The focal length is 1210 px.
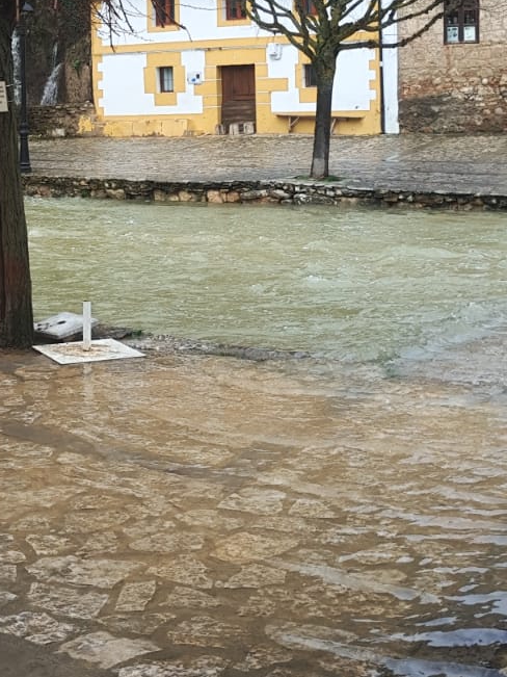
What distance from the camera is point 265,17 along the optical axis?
3124cm

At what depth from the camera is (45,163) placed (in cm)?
2608

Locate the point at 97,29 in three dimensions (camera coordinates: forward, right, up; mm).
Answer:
(32889, -4347, 8589)

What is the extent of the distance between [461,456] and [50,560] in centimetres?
219

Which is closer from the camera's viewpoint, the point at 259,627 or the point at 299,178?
the point at 259,627

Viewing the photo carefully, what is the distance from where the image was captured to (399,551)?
14.6ft

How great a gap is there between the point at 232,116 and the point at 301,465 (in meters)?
28.7

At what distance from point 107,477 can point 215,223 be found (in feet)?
41.3

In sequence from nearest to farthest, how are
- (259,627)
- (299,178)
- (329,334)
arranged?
(259,627), (329,334), (299,178)

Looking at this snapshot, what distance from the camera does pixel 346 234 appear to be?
16.1 metres

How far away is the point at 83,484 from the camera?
17.1 feet

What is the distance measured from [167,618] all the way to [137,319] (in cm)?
606

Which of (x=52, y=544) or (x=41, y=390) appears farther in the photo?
(x=41, y=390)

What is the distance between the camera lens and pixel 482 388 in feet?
23.3

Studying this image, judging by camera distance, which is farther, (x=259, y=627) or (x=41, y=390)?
(x=41, y=390)

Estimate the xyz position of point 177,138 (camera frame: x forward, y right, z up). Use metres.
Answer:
(32.29, -2.06, 5.38)

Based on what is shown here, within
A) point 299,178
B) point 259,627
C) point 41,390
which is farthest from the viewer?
point 299,178

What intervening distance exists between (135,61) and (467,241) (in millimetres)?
21308

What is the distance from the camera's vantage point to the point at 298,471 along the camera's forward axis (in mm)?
5448

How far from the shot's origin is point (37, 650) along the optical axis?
361cm

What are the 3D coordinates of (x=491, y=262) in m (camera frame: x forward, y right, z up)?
(12.96, 2.50, 0.82)

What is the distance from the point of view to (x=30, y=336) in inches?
330

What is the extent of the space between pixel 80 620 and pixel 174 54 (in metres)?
31.2
